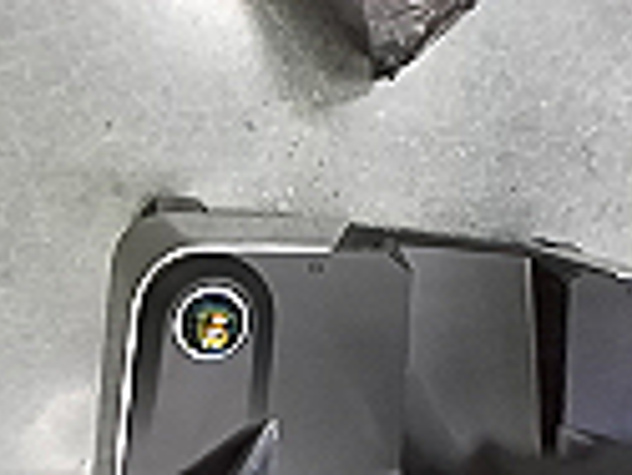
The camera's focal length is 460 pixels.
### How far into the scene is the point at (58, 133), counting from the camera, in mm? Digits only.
545

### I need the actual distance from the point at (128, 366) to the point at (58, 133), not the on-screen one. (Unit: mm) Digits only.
346

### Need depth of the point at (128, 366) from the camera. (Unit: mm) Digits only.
328

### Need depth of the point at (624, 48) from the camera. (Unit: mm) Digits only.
840

